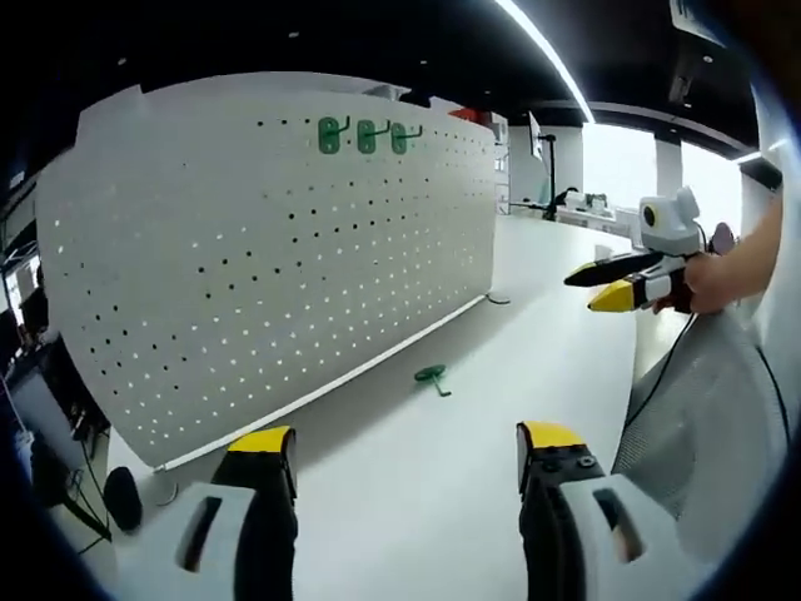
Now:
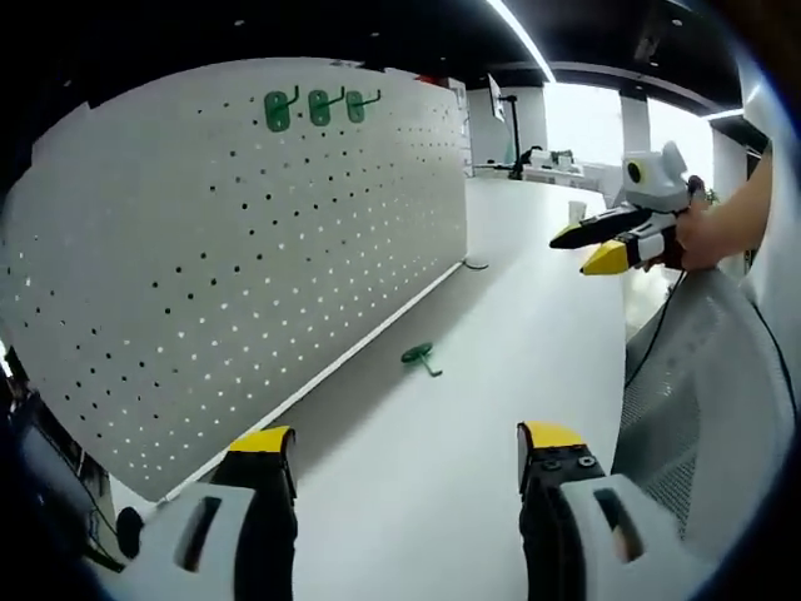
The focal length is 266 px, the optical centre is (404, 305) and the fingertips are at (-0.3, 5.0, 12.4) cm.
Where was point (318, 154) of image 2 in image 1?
[362, 179]
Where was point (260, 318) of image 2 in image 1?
[291, 319]
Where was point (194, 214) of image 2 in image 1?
[241, 217]
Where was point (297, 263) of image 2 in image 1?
[331, 274]
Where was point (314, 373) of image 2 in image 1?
[332, 378]
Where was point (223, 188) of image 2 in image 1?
[274, 197]
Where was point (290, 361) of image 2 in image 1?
[312, 362]
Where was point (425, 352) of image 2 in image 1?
[438, 373]
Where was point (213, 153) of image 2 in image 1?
[267, 164]
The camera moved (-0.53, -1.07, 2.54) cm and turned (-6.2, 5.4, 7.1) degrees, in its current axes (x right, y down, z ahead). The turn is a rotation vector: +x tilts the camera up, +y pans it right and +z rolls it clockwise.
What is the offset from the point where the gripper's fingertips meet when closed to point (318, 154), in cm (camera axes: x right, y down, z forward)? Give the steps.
Match in image 1: (362, 179)
Lens distortion: too large to triangulate
Estimated depth ~ 23.6 cm
Right of the camera ~ -9.0 cm
Down from the camera ~ -15.9 cm
Offset = (right, down, depth) - fingertips = (-9.0, -15.9, 23.6) - (-0.3, 5.0, 12.4) = (-8.7, -20.9, 11.2) cm
Would closing now pinch that exact spot? no
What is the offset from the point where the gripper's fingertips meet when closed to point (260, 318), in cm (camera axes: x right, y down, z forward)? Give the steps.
Match in image 1: (291, 319)
Lens distortion: too large to triangulate
Estimated depth ~ 24.1 cm
Right of the camera ~ -14.5 cm
Down from the camera ~ 1.3 cm
Offset = (right, down, depth) - fingertips = (-14.5, 1.3, 24.1) - (-0.3, 5.0, 12.4) = (-14.2, -3.7, 11.7) cm
Would closing now pinch that exact spot? no
